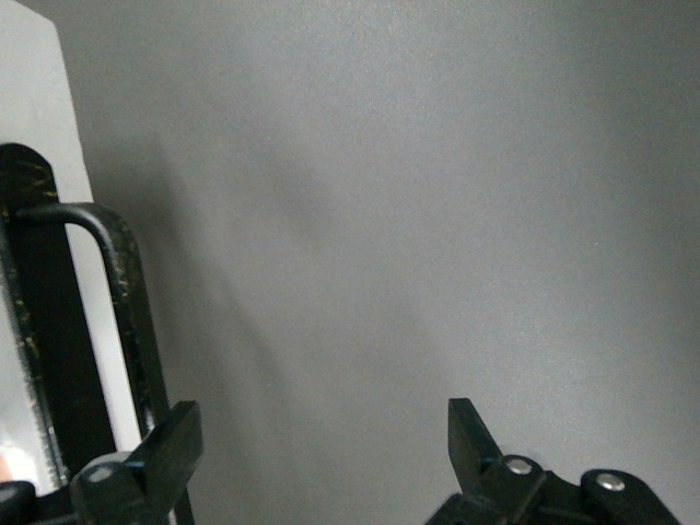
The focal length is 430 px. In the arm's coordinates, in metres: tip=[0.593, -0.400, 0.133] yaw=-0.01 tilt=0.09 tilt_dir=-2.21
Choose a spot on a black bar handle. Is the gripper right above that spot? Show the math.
Black bar handle: pixel (118, 295)
Where the gripper would land: (349, 322)
Gap right in the picture ≈ -0.070 m
Gap up in the picture ≈ 0.056 m
Picture right, in the arm's axes = (cos(yaw), sin(yaw)) = (cos(-0.01), sin(-0.01)) = (1.000, -0.010)
Picture up, in the arm's axes = (-sin(yaw), cos(yaw)) = (0.010, 1.000)
Move = gap right × picture right + gap up × picture up = -0.070 × (1.000, -0.010) + 0.056 × (0.010, 1.000) = (-0.069, 0.057) m
Goal = tip + move = (0.593, -0.400) + (-0.069, 0.057) = (0.524, -0.343) m
Length of the move = √((-0.069)² + 0.057²) = 0.089 m
Lined up (within 0.02 m)? 0.089 ≥ 0.02, so no
